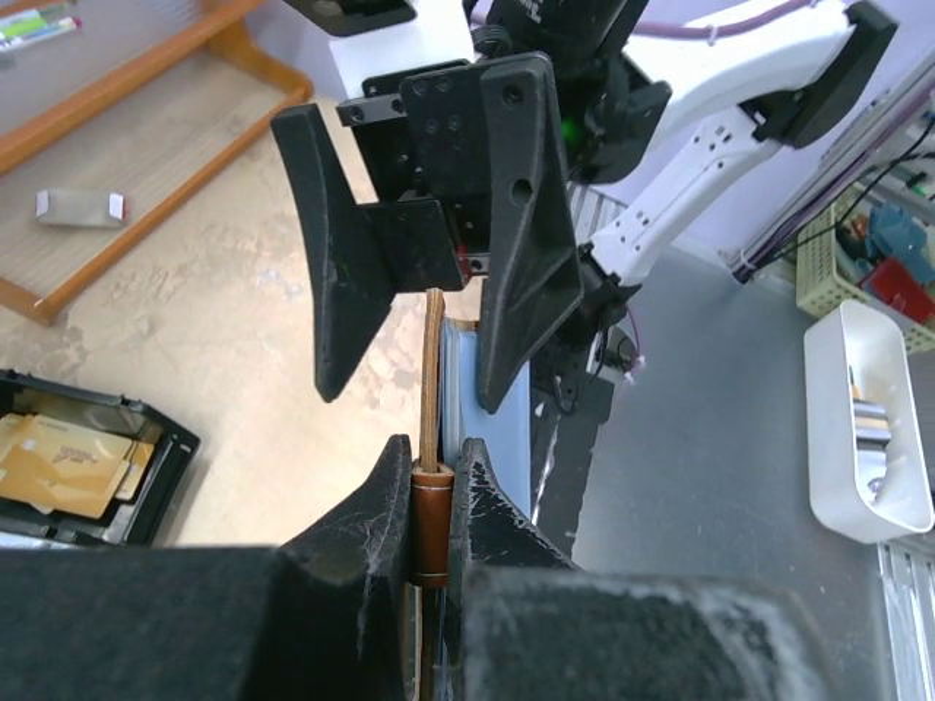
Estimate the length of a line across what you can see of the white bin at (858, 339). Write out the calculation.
Physical span ≈ 32.1 cm
Opposite edges: (837, 308), (878, 540)
Apparent span = sqrt((878 - 837)^2 + (540 - 308)^2) = 236 px
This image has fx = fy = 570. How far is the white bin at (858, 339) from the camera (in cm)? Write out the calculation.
Distance = focal length * physical span / apparent span = 570 * 32.1 / 236 = 77.5 cm
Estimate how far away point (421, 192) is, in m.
0.257
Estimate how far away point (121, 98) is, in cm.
74.1
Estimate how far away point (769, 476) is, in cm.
71.6
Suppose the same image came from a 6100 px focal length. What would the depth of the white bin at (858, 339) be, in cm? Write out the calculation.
Distance = focal length * physical span / apparent span = 6100 * 32.1 / 236 = 829.7 cm
